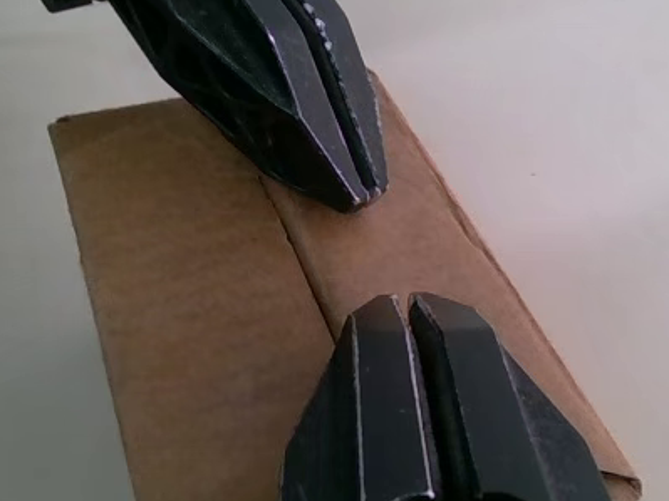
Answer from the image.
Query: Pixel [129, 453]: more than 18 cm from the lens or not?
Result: No
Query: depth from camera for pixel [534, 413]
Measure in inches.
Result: Somewhere near 2.7 in.
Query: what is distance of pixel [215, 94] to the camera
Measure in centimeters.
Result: 11.6 cm.
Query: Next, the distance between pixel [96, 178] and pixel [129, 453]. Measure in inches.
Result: They're about 2.2 in apart.
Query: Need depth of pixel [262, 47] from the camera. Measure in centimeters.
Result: Estimated at 10.8 cm.
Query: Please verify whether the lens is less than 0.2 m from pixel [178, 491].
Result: Yes
